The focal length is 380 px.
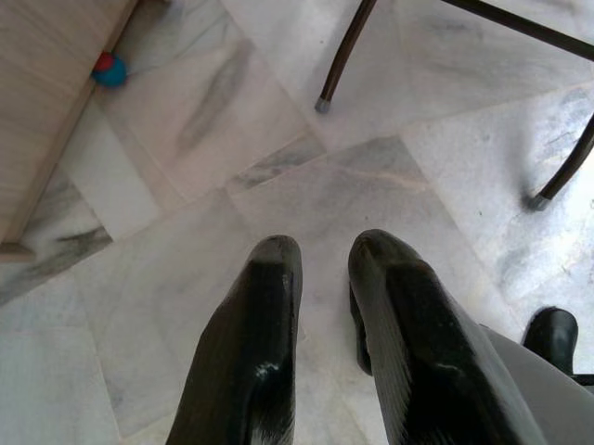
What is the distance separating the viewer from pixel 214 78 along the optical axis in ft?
2.431

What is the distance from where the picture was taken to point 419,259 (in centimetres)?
7.9

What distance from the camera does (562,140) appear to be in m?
0.664

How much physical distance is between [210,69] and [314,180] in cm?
30.7

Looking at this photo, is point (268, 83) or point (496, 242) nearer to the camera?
point (496, 242)

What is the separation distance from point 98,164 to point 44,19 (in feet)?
0.926

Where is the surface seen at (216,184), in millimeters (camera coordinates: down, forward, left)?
(-70, 714, 156)

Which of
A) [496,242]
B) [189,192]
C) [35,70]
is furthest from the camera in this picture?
[189,192]

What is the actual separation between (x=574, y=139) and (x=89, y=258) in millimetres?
920

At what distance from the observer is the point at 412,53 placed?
2.304 feet

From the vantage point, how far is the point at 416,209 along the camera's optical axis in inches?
26.43

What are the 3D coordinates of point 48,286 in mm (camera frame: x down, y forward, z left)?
(124, 730, 486)

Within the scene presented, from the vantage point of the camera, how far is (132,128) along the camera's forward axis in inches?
29.59

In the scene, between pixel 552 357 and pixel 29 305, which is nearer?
pixel 552 357

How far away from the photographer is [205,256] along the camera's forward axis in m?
0.703

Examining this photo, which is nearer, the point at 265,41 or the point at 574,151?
the point at 574,151

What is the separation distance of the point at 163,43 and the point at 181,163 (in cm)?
26.2

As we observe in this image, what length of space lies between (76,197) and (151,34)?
36.5 centimetres

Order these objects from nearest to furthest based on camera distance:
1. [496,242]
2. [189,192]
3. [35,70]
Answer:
[35,70]
[496,242]
[189,192]

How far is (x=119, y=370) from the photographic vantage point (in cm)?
70.1

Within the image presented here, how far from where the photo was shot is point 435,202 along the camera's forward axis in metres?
0.670

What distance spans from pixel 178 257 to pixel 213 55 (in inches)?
15.90

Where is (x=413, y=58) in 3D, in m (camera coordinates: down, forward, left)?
(-0.305, 0.701, -0.212)
